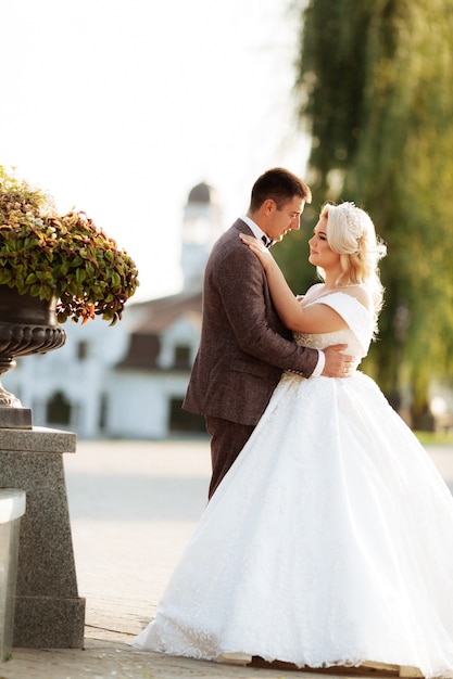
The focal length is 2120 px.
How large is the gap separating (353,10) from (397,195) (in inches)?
130

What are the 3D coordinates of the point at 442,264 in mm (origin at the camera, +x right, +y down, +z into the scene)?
(3822, -1335, 37538)

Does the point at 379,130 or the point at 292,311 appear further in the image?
the point at 379,130

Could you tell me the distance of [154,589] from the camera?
41.0 ft

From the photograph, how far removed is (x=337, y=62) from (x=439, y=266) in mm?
4004

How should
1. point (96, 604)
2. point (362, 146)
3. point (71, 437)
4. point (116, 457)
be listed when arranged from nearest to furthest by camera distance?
1. point (71, 437)
2. point (96, 604)
3. point (362, 146)
4. point (116, 457)

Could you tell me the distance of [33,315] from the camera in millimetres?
8791

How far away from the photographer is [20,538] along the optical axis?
28.5ft

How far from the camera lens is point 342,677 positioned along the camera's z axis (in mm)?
8261

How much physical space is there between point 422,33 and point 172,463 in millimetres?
11670

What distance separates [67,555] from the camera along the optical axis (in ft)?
28.7

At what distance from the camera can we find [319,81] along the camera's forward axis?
123 ft

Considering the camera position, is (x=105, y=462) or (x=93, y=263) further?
(x=105, y=462)

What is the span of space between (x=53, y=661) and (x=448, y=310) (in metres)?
29.7

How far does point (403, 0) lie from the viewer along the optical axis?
36.7m

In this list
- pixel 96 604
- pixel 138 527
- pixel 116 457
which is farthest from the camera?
pixel 116 457

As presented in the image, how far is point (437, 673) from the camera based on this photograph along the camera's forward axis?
8.34m

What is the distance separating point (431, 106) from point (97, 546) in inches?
833

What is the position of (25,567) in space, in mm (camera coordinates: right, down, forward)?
(-824, 938, 8709)

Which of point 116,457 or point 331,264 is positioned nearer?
point 331,264

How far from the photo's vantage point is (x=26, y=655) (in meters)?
8.35

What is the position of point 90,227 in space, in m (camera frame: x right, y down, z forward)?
(-0.57, -0.47, 8.93)

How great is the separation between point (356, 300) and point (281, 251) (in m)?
27.7
